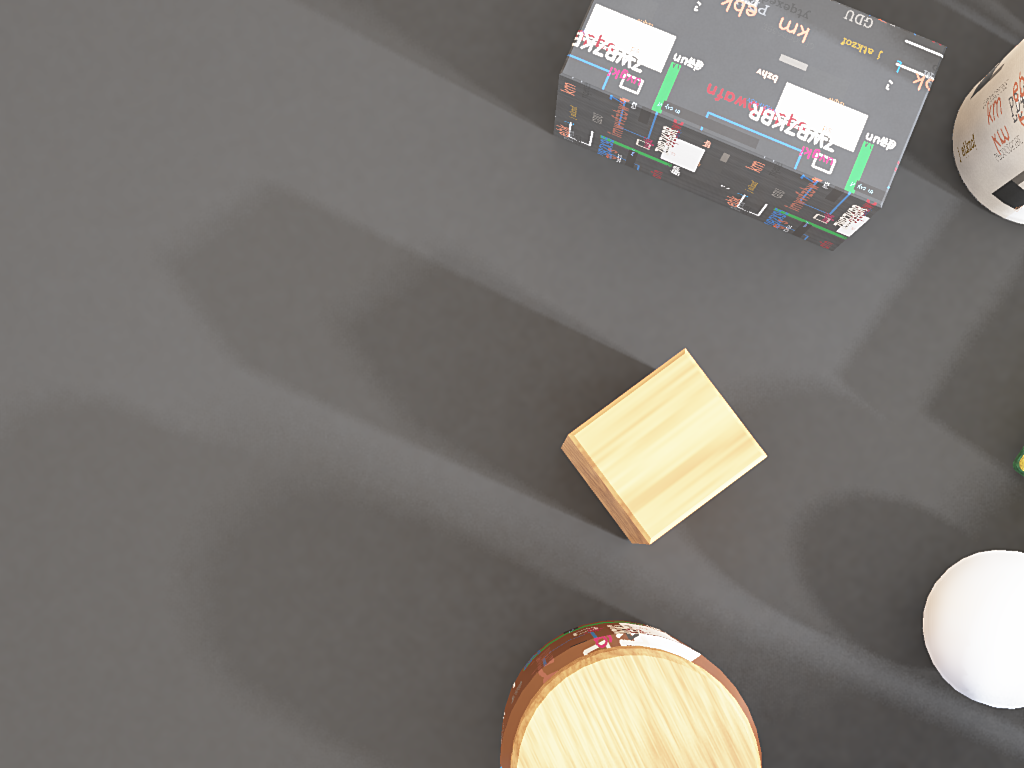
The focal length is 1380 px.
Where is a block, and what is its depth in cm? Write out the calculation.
Position in the image: (662, 449)
Edges: (621, 395), (702, 504)
Size in the image = √((702 - 621)² + (504 - 395)²) = 136 px
True size ≈ 4.6 cm
Distance from the camera = focal length · true size / size in the image = 1380 · 4.6 / 136 = 46.7 cm
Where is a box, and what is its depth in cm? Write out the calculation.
Position in the image: (751, 103)
Edges: (582, 23), (902, 154)
Size in the image = √((902 - 582)² + (154 - 23)²) = 346 px
True size ≈ 12.0 cm
Distance from the camera = focal length · true size / size in the image = 1380 · 12.0 / 346 = 47.9 cm
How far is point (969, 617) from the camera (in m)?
0.483
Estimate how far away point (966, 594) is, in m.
0.488
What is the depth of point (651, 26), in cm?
48.0
